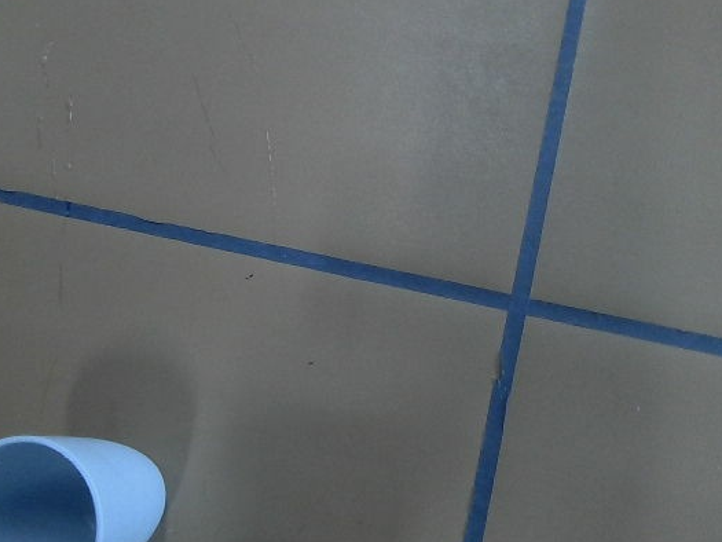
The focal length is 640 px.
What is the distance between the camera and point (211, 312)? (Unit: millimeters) I'd estimate 379 mm.
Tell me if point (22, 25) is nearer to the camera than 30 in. yes
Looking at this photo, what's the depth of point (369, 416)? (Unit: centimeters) It's 36.0 cm away.
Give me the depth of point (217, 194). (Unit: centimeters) 39.4 cm.
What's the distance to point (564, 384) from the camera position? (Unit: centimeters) It's 35.6 cm away.
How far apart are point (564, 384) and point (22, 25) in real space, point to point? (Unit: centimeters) Just about 42.4 cm.
